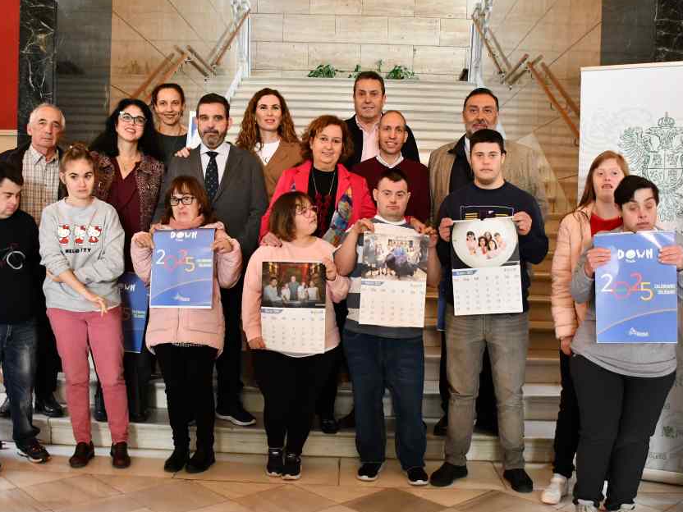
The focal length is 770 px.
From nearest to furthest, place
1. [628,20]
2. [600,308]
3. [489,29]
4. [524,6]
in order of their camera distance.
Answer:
1. [600,308]
2. [628,20]
3. [524,6]
4. [489,29]

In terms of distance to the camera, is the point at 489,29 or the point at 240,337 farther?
the point at 489,29

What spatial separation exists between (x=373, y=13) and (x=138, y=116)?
36.5 ft

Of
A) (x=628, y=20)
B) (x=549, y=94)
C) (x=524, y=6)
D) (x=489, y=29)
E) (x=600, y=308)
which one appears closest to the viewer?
(x=600, y=308)

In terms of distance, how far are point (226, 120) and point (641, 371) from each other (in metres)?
2.44

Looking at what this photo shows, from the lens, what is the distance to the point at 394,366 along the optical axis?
3.81m

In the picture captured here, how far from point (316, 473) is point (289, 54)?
1139 cm

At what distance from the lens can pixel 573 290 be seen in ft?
10.9

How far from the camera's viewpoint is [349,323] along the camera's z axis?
3.84 meters

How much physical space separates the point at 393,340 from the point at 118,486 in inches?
60.2

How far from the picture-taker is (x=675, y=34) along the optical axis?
4972mm

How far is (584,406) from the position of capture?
3314 mm

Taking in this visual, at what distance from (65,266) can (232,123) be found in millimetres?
5464

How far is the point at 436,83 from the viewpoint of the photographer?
1090 centimetres

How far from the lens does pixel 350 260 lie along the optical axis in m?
3.82

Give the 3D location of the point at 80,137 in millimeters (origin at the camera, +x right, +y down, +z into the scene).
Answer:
(-1908, -864, 5622)

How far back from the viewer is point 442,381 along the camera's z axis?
4.33 m

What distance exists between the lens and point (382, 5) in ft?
47.3

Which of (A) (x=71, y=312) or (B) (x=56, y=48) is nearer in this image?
(A) (x=71, y=312)

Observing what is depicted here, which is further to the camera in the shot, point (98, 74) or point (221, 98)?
point (98, 74)

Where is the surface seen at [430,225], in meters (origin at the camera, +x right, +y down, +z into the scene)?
(0.49, -0.17, 4.25)

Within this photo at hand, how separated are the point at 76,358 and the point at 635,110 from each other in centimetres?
313

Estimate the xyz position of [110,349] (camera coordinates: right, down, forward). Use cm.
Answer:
(-120, 48, 395)
